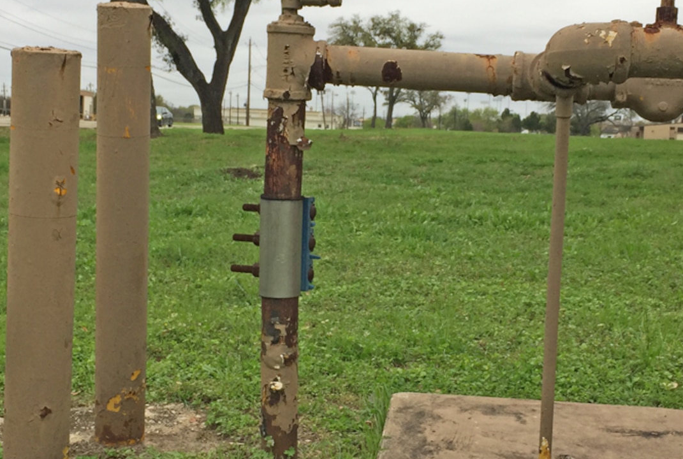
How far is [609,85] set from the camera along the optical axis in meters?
2.82

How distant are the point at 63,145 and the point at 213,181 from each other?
10.5 meters

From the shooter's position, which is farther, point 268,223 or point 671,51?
point 268,223

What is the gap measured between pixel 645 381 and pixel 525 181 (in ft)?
30.7

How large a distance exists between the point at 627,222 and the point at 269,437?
7238 mm

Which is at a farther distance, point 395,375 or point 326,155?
point 326,155

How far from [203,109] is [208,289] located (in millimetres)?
20900

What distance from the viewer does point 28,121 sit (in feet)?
9.01

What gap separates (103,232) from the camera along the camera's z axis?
3.47 meters

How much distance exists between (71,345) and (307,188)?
9.84m

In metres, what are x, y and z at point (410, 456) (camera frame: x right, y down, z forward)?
(0.26, 0.87, 3.36)

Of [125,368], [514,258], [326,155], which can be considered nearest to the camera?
[125,368]

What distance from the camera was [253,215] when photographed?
381 inches

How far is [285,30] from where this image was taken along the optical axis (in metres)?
2.98

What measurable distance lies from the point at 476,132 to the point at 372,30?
14.8 metres

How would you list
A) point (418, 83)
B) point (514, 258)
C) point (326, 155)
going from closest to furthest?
point (418, 83) → point (514, 258) → point (326, 155)

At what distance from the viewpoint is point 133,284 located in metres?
3.50

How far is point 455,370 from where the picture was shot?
189 inches

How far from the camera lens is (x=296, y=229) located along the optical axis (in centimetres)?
308

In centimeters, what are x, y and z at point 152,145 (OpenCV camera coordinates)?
(-431, -192, 2006)

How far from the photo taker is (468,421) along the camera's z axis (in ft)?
12.3

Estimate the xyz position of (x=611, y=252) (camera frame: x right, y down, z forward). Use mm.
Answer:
(2500, 209, 8026)

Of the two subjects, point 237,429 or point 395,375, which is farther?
point 395,375
